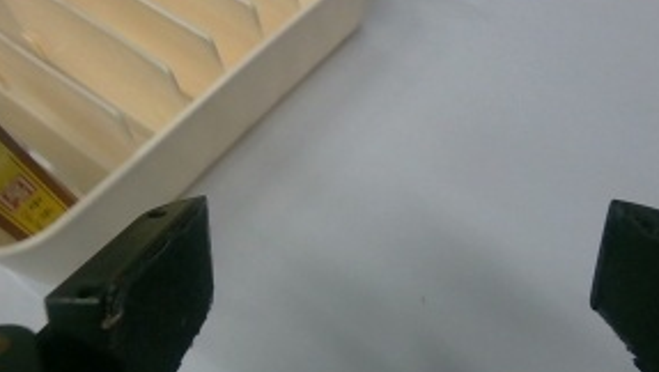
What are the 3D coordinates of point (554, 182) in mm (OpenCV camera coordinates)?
(107, -2, 232)

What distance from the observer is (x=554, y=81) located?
10.47 inches

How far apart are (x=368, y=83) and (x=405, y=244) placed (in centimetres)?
9.6

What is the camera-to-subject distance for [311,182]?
0.781 ft

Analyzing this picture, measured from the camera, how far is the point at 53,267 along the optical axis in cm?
18.4

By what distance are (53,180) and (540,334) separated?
0.196m

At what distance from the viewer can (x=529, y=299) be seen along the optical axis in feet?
0.665

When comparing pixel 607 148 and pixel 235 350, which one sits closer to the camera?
pixel 235 350

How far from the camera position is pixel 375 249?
218mm

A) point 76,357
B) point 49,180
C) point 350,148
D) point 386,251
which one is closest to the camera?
point 76,357

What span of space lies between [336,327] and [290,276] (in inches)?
1.16

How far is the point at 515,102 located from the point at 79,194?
0.219 meters

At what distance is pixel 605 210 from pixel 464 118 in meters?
0.080

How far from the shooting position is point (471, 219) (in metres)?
0.224

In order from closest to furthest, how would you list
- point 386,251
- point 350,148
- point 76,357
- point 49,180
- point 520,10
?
point 76,357
point 49,180
point 386,251
point 350,148
point 520,10

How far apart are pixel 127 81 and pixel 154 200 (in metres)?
0.057

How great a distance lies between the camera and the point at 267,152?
0.248m

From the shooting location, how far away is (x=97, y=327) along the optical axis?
6.5 centimetres

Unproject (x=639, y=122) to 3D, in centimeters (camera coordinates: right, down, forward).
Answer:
(15.9, -3.2, 24.9)

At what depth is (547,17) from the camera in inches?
11.54

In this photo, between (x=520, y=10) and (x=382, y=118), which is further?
(x=520, y=10)

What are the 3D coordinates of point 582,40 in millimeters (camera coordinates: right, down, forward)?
(145, -84, 282)

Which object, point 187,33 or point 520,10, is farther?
point 520,10
